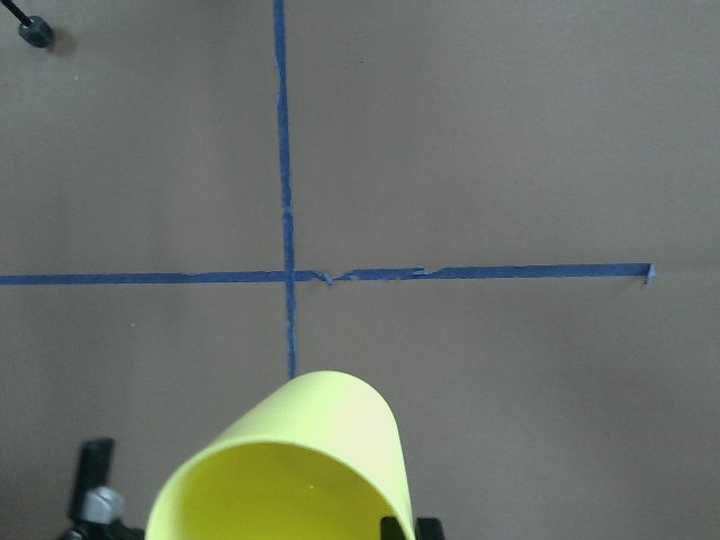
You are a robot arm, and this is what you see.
From the viewpoint of this photo, point 340,352 is 47 centimetres away.
From the viewpoint of this photo, point 70,269 is 53 centimetres away.
From the viewpoint of this photo, point 224,51 is 48 centimetres away.
From the viewpoint of this photo, point 432,397 is 46 centimetres away.
From the viewpoint of this photo, point 133,456 is 52 centimetres away.
